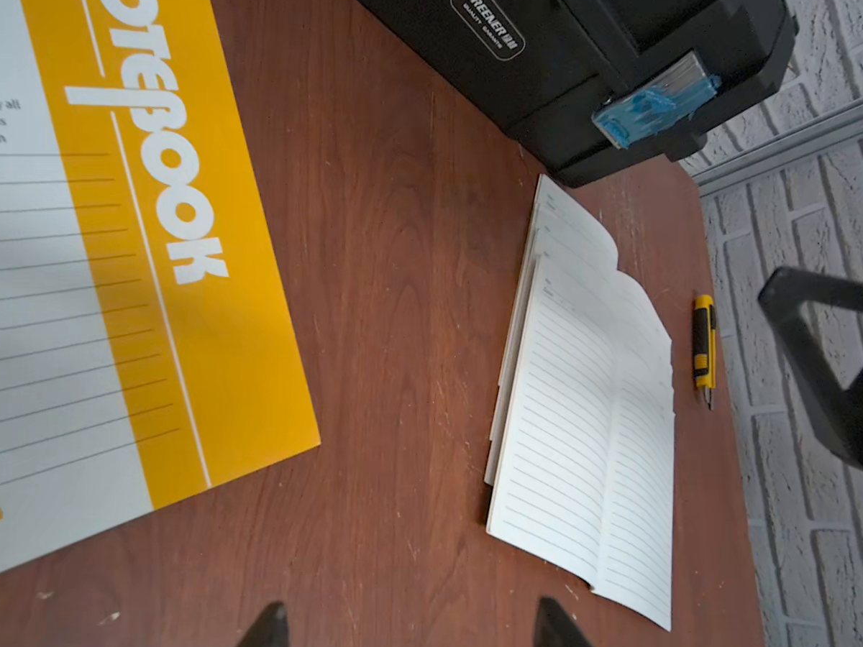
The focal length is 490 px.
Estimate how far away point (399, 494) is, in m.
0.260
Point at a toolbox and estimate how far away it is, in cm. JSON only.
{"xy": [556, 8], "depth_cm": 28.7}
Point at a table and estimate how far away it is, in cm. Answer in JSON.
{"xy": [395, 317], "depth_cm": 28.2}
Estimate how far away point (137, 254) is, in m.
0.191
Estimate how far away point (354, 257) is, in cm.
27.0
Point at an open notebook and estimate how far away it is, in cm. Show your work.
Position in the image: (590, 405)
Endpoints: (578, 576), (585, 208)
Size in the image = √((585 − 578)² + (576 − 208)²) = 368 px
Actual size ≈ 29.5 cm
Depth = focal length × actual size / size in the image = 490 × 29.5 / 368 = 39.3 cm
